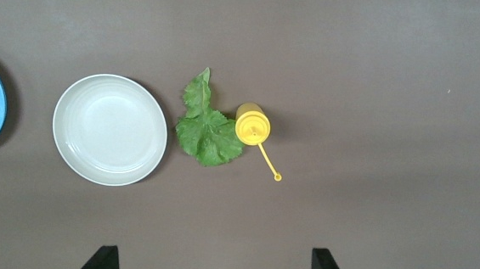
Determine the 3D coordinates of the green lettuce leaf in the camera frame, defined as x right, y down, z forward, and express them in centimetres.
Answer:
(-5.8, -0.3, 57.8)
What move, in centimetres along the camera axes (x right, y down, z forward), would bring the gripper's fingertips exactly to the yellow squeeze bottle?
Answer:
(2.7, -7.9, 27.7)
